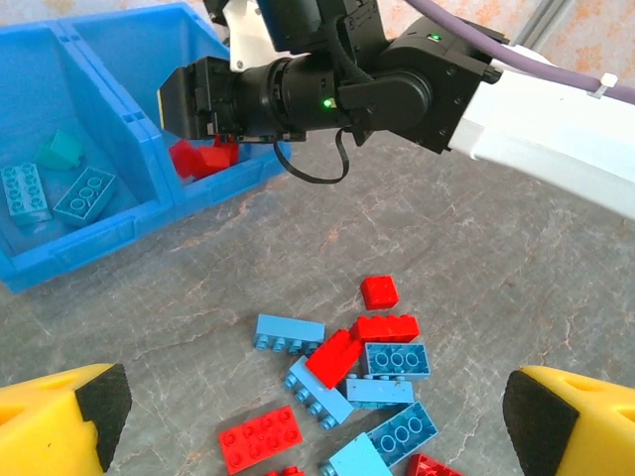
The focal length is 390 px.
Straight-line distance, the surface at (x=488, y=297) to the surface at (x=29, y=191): fifty-two centimetres.
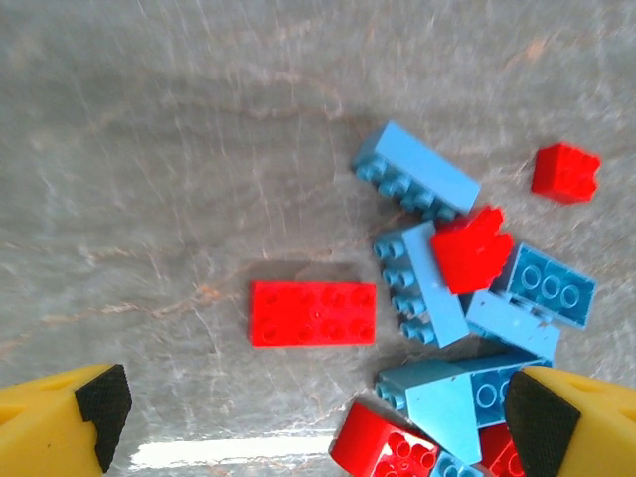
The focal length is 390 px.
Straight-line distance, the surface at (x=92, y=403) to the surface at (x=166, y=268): twelve centimetres.
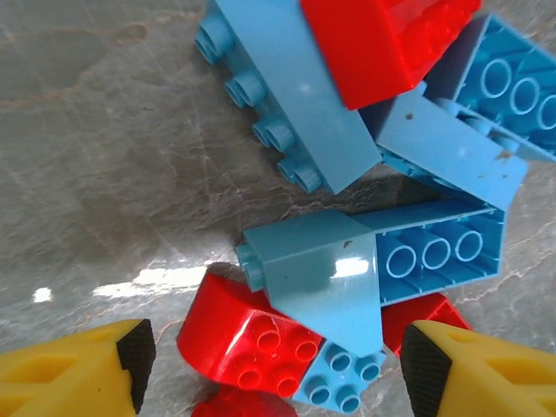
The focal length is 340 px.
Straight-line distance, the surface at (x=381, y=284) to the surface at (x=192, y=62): eleven centimetres.
